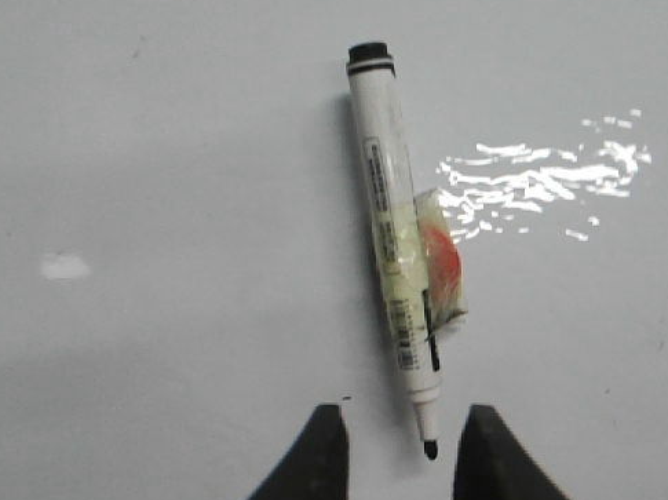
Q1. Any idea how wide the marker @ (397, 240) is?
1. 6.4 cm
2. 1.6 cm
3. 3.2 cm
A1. 2

